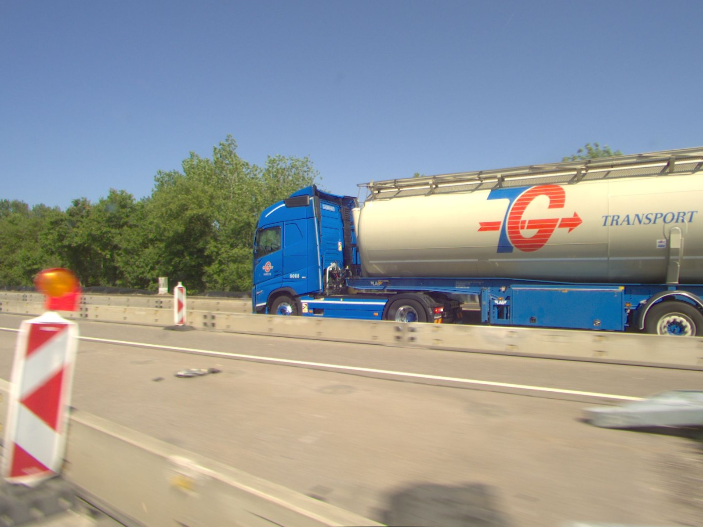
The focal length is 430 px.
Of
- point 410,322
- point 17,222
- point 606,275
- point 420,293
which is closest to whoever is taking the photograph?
point 606,275

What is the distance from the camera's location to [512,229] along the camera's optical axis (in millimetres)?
9110

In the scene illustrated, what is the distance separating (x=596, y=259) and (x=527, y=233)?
1.42 m

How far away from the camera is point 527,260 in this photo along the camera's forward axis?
912 cm

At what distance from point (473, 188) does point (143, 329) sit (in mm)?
9847

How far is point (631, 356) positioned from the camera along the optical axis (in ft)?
22.9

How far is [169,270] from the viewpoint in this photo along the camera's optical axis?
34.7m

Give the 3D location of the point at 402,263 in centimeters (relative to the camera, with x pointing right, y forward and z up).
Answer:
(130, 1078, 0)

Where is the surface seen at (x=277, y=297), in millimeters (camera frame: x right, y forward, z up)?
(-2097, 12441, -952)

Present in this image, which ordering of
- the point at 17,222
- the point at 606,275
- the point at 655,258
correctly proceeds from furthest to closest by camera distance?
the point at 17,222, the point at 606,275, the point at 655,258

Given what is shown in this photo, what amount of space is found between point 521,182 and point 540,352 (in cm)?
371

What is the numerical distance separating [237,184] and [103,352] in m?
30.0

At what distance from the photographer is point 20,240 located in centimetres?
5100

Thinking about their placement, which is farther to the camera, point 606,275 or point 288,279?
point 288,279

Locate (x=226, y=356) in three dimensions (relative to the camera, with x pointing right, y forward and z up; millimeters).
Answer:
(-2341, 8235, -1688)

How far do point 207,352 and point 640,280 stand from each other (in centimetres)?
884

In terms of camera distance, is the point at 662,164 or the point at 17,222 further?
the point at 17,222

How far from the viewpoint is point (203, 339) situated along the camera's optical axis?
1061 centimetres

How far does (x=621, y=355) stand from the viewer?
7063 mm

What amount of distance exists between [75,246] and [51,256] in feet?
33.6

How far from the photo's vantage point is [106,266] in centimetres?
4016

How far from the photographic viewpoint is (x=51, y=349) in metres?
3.10

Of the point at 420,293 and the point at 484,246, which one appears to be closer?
the point at 484,246
